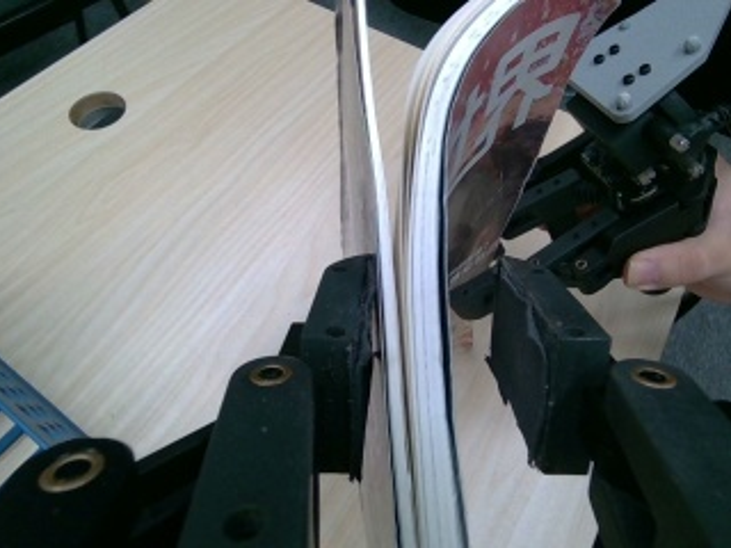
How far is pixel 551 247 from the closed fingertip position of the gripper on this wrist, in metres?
0.143

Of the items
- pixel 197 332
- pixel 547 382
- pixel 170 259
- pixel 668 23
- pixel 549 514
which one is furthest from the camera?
pixel 170 259

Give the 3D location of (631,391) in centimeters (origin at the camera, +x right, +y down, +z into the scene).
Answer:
(3.6, 1.6, 6.5)

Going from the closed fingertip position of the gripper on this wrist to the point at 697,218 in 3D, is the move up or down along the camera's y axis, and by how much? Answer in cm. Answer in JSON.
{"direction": "up", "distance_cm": 3.3}

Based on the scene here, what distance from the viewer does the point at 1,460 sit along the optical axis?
1.026 feet

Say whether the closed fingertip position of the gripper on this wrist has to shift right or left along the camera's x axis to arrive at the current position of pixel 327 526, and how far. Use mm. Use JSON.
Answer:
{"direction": "left", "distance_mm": 38}

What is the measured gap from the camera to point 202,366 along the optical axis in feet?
1.122

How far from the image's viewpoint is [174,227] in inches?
15.74

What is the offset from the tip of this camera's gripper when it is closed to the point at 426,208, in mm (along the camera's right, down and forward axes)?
(-5, -19, -28)

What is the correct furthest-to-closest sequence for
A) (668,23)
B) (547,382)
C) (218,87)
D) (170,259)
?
(218,87)
(170,259)
(668,23)
(547,382)

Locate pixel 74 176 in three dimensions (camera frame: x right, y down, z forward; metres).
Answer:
(-0.242, -0.081, 0.425)

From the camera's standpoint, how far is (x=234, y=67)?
49.5 centimetres

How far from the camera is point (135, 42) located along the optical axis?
51.4cm

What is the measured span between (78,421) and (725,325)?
1235 mm

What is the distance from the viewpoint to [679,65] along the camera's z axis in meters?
0.192

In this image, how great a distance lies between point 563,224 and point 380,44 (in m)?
0.328

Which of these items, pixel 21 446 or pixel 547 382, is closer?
pixel 547 382

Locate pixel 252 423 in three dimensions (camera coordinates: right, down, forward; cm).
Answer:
(-1.4, 1.9, 6.2)

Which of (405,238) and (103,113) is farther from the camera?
(103,113)

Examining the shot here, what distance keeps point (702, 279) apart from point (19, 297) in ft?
1.425

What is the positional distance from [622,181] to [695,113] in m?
0.041

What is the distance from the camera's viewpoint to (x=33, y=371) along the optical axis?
1.119 ft

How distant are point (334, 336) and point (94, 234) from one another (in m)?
0.381

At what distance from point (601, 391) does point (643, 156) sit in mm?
179

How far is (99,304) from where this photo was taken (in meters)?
0.366

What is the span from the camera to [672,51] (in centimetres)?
19.5

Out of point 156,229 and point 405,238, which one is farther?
point 156,229
